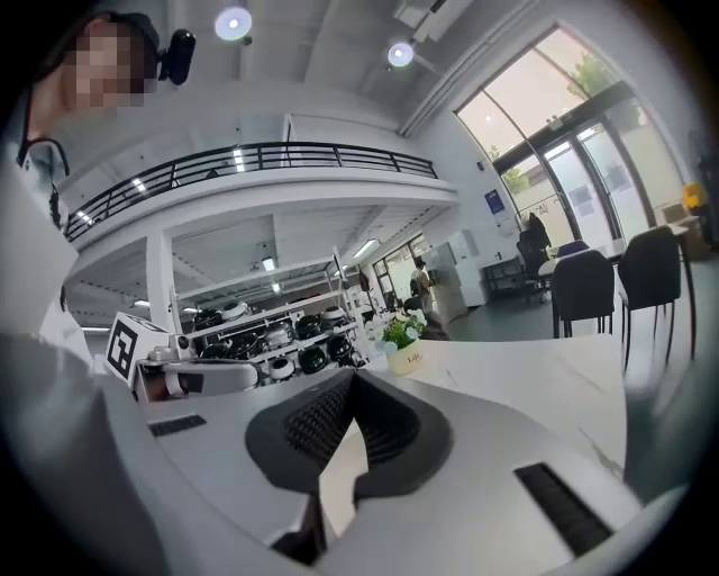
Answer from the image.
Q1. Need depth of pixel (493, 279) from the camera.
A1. 312.2 cm

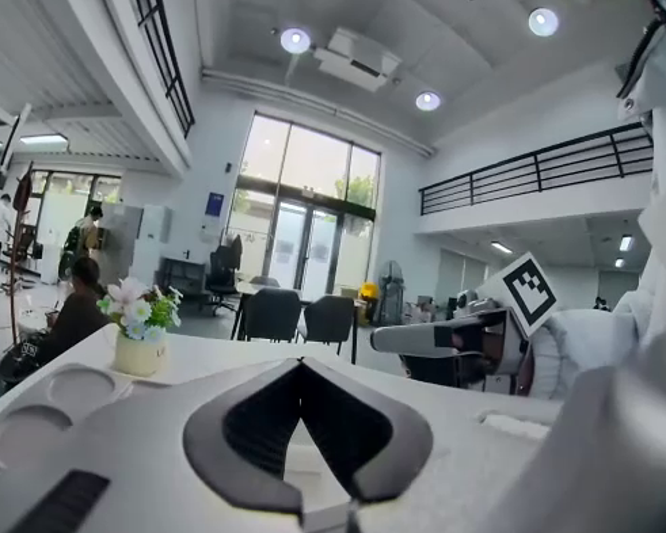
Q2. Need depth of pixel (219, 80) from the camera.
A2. 299.1 cm

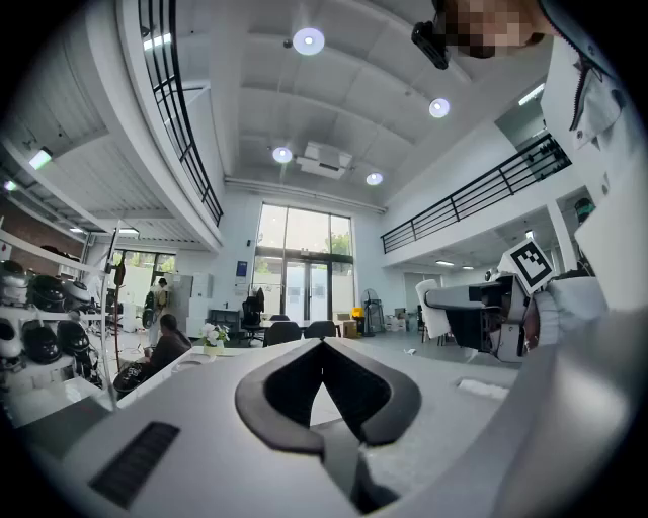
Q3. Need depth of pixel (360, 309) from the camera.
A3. 495.3 cm

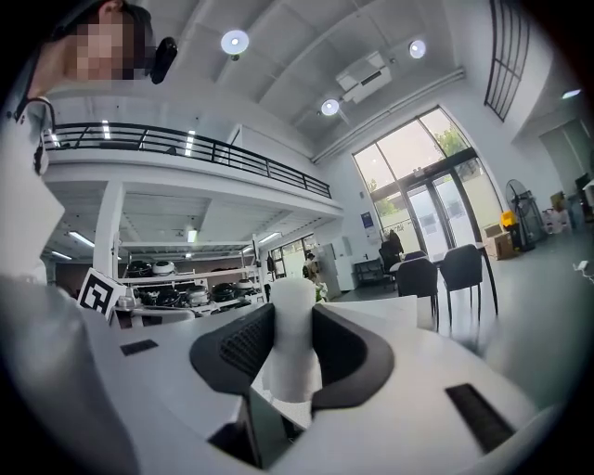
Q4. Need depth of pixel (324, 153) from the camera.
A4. 466.5 cm

